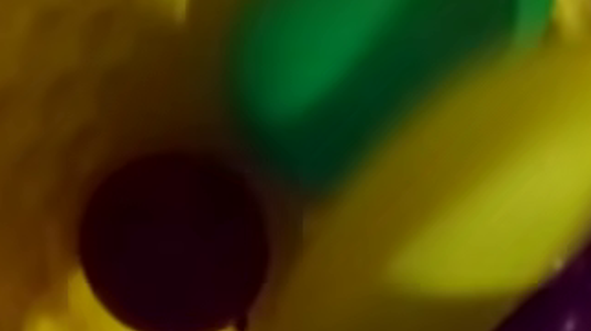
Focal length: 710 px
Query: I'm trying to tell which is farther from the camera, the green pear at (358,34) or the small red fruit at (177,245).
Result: the small red fruit
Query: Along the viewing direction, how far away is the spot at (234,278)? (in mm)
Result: 177 mm
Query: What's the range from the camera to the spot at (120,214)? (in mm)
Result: 171 mm
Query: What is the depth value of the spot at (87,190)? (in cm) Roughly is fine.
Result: 17 cm
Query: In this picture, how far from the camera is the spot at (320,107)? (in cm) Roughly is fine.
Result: 14 cm
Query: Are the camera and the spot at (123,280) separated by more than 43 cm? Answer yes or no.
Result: no
